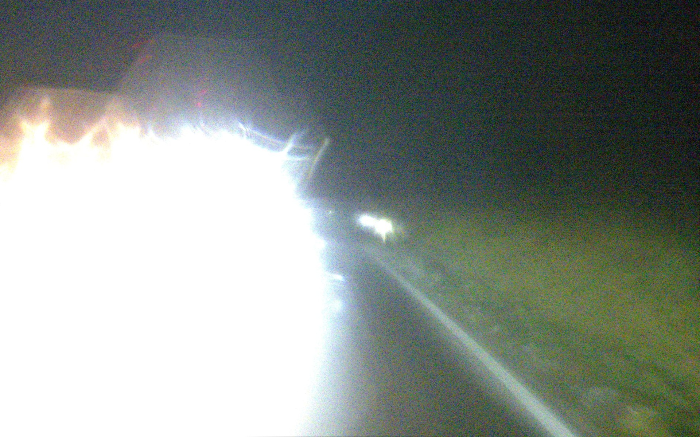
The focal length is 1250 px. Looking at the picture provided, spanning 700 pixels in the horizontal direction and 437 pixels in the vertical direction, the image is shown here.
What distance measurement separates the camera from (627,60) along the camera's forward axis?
22080 millimetres

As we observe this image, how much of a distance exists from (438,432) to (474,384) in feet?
7.80

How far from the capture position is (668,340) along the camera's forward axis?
39.7 feet

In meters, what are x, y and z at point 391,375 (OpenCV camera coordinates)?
(0.37, 1.36, 10.56)

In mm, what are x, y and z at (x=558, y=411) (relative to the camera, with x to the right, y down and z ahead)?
(1497, 1396, 8878)

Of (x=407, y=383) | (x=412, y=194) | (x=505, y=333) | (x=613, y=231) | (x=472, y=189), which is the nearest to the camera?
(x=407, y=383)

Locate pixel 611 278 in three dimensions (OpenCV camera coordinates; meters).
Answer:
(3.69, 0.89, 17.45)

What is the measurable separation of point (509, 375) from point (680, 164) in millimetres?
12929

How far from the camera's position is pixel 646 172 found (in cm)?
2330

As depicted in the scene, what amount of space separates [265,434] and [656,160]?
60.8ft

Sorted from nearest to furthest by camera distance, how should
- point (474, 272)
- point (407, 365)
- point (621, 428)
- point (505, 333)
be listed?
point (621, 428) < point (407, 365) < point (505, 333) < point (474, 272)

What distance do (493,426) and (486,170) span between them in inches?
1556

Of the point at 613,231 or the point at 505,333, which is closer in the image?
the point at 505,333

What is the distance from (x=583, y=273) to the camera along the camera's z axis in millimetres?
19228

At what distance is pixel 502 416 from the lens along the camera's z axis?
28.8ft

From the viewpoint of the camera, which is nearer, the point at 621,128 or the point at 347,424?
the point at 347,424

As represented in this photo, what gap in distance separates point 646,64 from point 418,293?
6.11 meters

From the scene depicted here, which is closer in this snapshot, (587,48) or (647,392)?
(647,392)

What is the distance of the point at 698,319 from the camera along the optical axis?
12.7 meters

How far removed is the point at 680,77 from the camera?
72.3 ft

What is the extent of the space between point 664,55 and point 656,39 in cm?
56

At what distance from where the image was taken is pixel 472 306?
17.5 m

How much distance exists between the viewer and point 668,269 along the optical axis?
53.8ft
